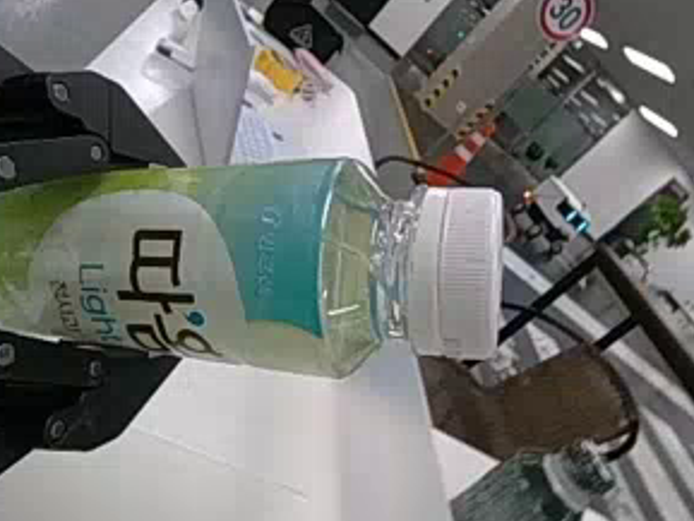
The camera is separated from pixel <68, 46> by 2.07 m.
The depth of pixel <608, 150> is 5.44 m.
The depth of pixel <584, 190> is 5.57 m.
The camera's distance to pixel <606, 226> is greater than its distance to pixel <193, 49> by 4.46 m.
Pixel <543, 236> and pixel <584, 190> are 0.84 m apart.
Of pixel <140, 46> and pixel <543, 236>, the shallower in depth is pixel <140, 46>.
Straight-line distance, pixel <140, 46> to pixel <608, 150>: 5.63 m.
